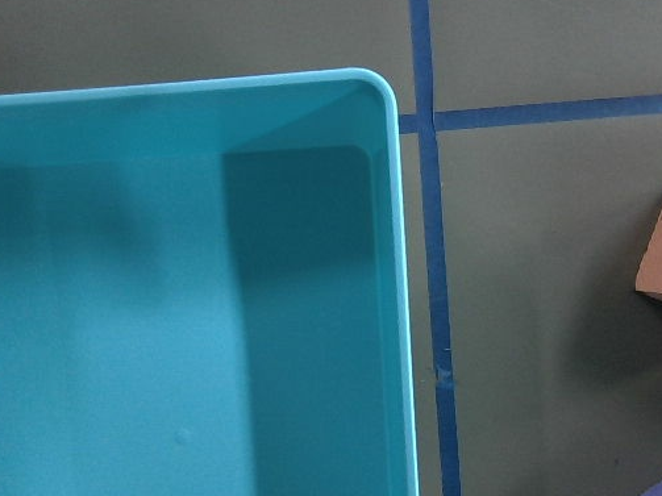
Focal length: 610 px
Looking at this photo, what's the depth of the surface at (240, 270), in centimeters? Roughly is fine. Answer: Measured from the camera, the surface at (240, 270) is 33 centimeters away.
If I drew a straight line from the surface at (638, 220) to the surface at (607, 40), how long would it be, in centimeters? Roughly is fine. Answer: As the crow flies, the surface at (638, 220) to the surface at (607, 40) is 10 centimeters.
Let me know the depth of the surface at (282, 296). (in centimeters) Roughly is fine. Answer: From where the picture was taken, the surface at (282, 296) is about 33 centimeters away.
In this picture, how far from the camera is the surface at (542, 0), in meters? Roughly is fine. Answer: Relative to the camera, the surface at (542, 0) sits at a depth of 0.32 meters.
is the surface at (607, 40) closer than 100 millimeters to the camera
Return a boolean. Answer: false
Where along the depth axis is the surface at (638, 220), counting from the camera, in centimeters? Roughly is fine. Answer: The distance from the camera to the surface at (638, 220) is 32 centimeters.
